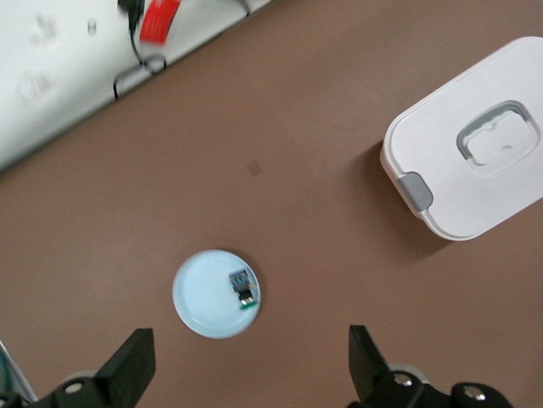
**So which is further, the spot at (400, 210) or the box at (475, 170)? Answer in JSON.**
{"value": "spot at (400, 210)"}

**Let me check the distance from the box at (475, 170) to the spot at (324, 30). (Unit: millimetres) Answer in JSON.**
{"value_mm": 415}

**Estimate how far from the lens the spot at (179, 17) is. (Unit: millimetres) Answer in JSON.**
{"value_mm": 693}

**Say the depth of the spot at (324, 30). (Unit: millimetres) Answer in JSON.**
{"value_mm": 689}

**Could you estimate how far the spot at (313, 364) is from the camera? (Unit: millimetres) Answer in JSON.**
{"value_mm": 701}

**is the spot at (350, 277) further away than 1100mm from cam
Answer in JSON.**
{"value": false}

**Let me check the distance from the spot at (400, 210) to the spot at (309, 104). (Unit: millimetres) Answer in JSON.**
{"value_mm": 292}

